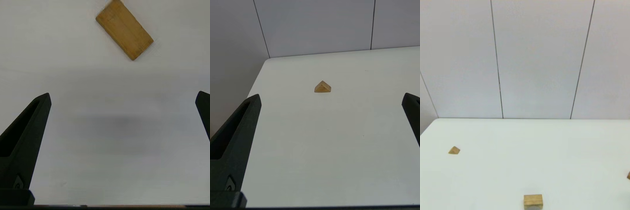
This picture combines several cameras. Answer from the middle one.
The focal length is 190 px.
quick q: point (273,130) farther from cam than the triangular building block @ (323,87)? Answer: no
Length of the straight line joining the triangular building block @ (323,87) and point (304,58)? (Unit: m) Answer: about 0.227m
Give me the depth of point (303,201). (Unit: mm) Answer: about 311mm
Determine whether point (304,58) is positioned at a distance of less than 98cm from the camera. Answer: yes
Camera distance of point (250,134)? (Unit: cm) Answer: about 10.0cm
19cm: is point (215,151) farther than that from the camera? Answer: no
